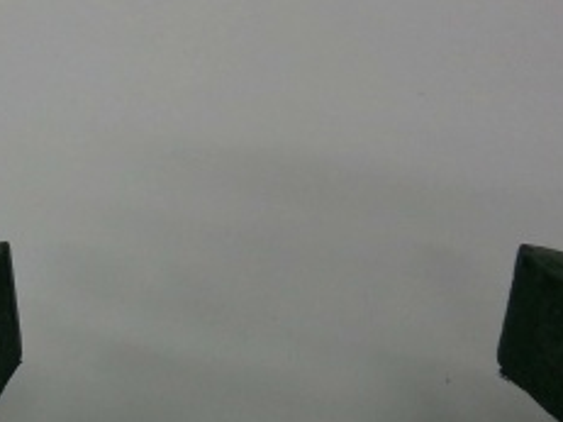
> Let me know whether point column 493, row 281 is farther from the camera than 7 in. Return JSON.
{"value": false}
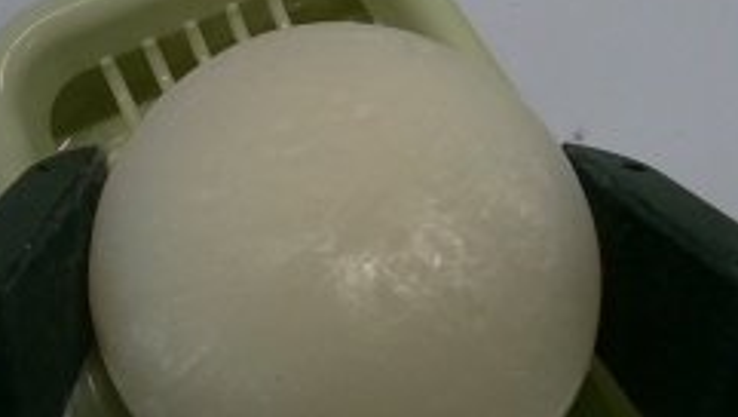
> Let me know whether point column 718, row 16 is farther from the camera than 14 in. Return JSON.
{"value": false}
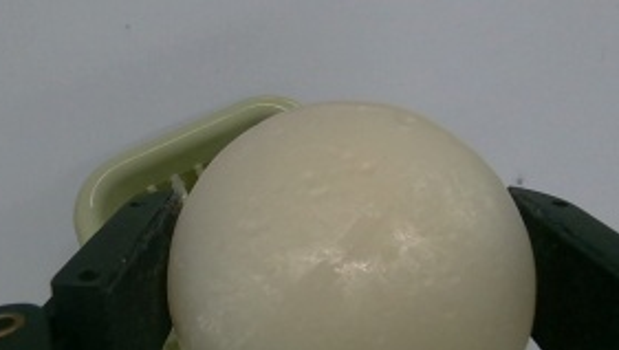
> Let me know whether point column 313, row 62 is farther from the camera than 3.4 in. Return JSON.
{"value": true}
